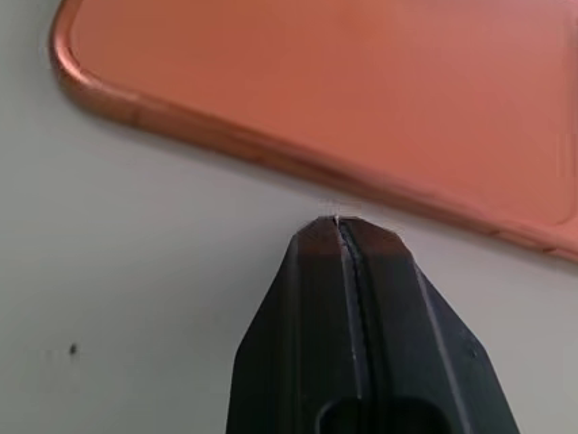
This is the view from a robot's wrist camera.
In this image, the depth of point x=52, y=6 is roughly 95 mm.
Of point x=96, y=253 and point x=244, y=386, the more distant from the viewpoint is point x=96, y=253.
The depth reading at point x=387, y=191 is 102 mm.
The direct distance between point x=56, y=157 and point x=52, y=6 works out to 28 mm.
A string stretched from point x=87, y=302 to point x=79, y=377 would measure 12 mm.
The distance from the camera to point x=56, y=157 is 91 mm.
